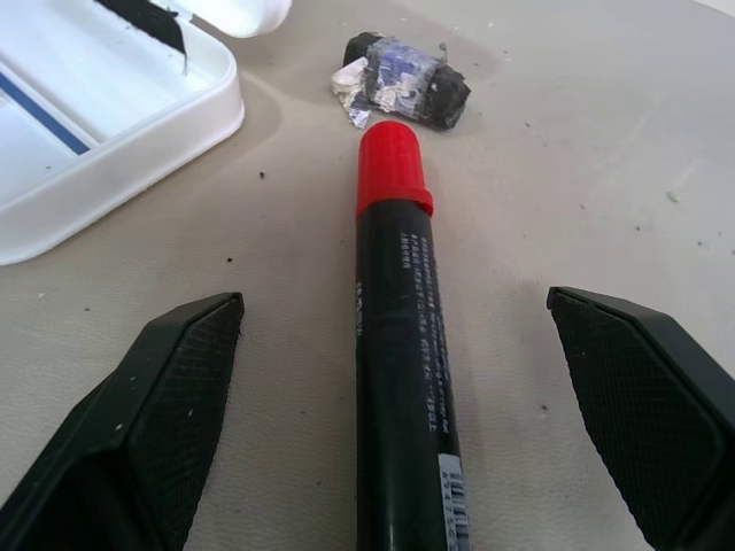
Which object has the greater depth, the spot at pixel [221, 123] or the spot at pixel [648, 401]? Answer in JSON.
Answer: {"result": "spot at pixel [221, 123]"}
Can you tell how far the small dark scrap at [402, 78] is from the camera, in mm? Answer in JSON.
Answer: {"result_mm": 143}
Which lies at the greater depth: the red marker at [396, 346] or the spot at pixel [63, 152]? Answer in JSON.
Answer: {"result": "spot at pixel [63, 152]"}
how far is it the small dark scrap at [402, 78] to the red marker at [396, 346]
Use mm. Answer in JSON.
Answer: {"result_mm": 95}
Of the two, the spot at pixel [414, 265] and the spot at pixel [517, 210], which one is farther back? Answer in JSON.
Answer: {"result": "spot at pixel [517, 210]"}
